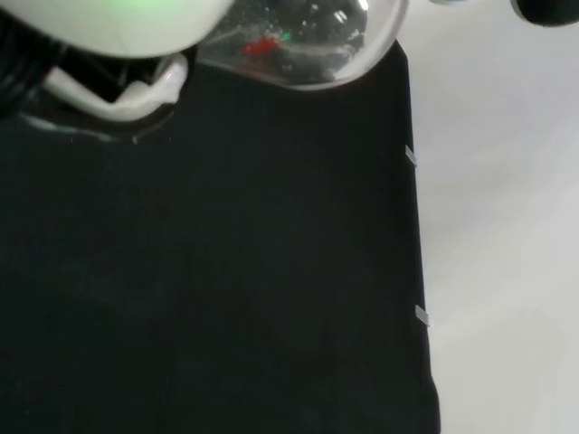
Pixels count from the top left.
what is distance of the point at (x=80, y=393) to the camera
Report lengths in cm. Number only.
31.9

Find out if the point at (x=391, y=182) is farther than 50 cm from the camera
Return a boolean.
true

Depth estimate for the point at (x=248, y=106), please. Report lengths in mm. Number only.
545

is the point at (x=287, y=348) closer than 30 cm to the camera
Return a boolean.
false

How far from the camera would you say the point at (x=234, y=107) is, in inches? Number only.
20.6

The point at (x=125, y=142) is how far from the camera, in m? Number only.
0.395

